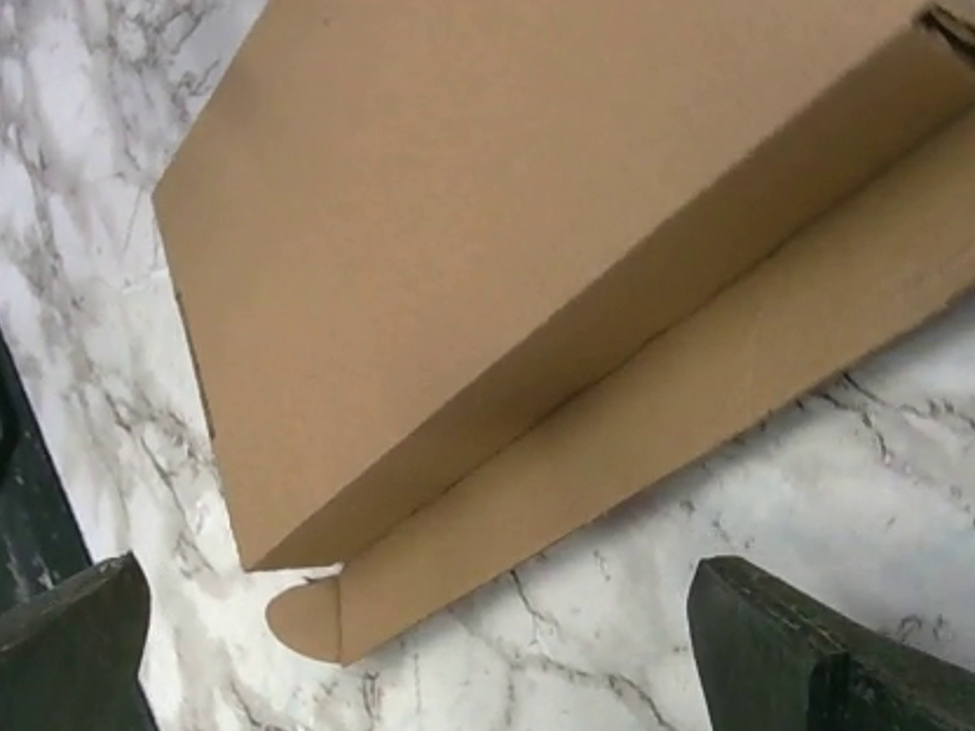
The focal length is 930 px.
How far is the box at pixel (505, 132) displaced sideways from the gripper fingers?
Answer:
17 mm right
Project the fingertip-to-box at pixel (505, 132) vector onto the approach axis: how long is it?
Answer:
81 mm
